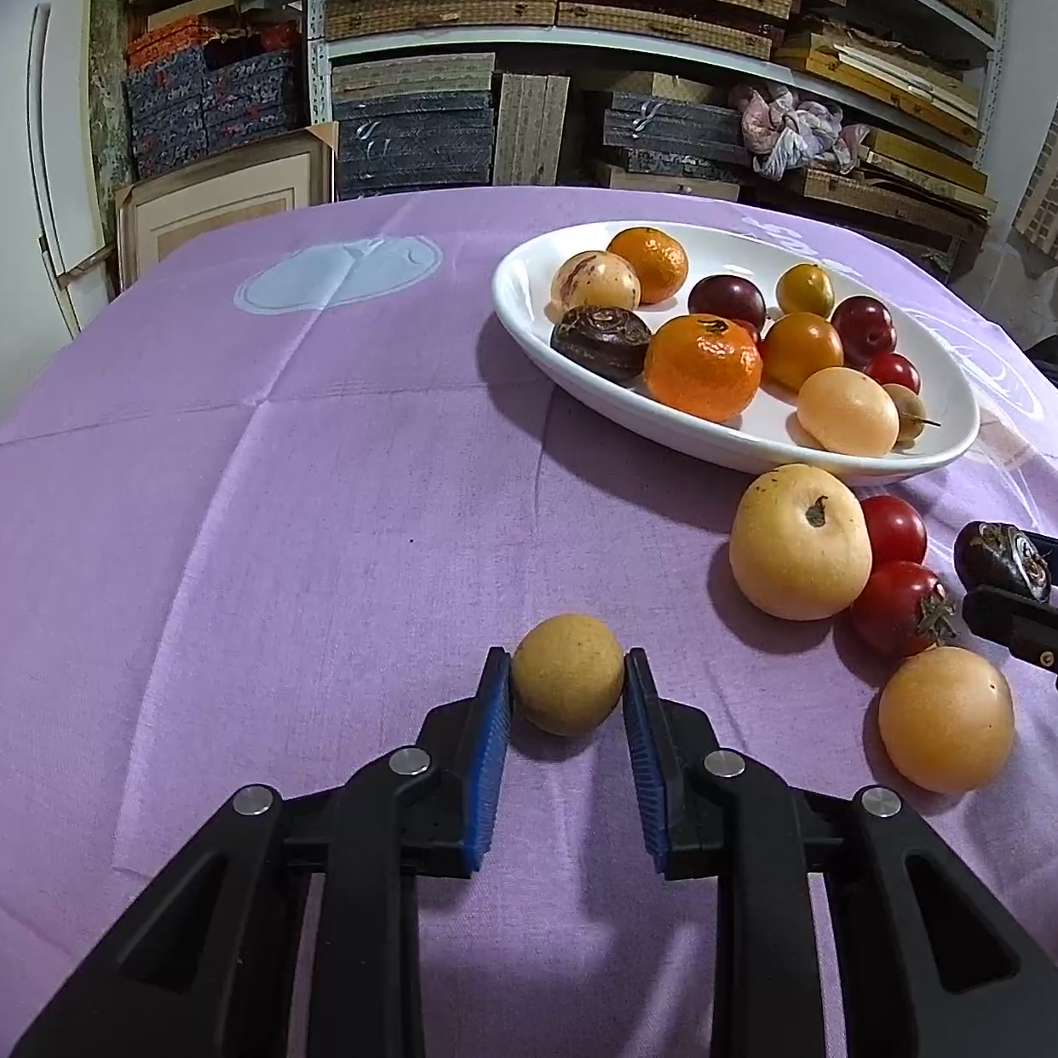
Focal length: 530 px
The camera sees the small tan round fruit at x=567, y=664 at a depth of 0.11 m.
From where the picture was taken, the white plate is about 0.15 m away.
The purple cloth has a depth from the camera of 0.16 m.
